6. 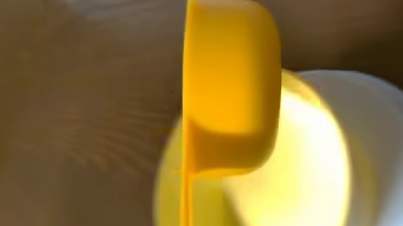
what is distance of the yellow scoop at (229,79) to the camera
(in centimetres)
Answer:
11.3
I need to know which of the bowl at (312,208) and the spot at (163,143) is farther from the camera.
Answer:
spot at (163,143)
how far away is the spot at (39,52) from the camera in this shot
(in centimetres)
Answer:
80.1
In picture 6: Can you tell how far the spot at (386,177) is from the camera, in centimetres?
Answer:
17.7
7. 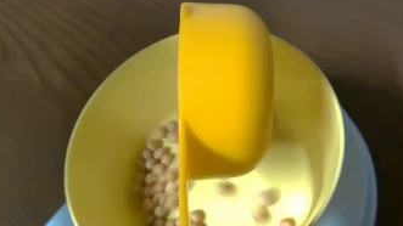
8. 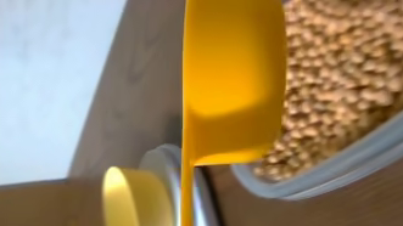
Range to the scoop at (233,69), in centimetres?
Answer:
11.8
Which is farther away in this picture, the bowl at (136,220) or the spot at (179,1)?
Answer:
spot at (179,1)
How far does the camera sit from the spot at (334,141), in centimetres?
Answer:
20.0
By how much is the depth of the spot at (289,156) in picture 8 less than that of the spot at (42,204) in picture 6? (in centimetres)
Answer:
36.1
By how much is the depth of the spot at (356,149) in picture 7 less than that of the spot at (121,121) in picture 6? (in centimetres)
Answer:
27.6
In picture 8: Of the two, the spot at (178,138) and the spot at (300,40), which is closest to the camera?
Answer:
spot at (300,40)
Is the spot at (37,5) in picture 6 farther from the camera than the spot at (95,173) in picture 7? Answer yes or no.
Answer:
Yes.
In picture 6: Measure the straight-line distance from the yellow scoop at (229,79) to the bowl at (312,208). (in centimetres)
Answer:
11.1
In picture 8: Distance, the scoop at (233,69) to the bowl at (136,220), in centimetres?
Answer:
29.1
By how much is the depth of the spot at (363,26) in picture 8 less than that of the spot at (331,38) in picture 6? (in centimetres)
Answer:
7.7
